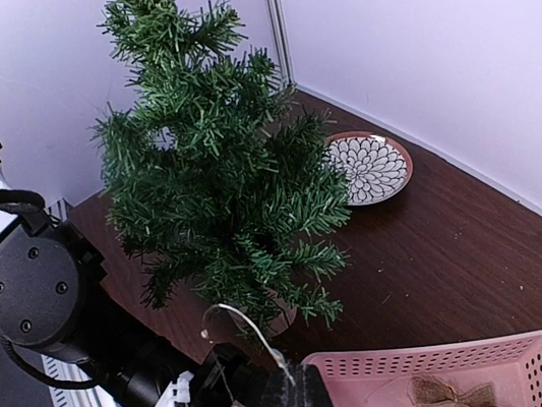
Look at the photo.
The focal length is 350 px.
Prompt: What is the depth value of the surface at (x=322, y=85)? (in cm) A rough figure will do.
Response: 90

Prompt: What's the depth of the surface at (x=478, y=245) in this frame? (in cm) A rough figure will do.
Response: 48

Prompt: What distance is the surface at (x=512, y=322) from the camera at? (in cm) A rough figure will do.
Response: 38

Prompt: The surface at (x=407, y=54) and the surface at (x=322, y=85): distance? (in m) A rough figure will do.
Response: 0.32

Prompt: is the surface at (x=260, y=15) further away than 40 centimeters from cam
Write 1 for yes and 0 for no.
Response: 1

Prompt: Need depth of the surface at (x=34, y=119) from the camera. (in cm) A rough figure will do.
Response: 65

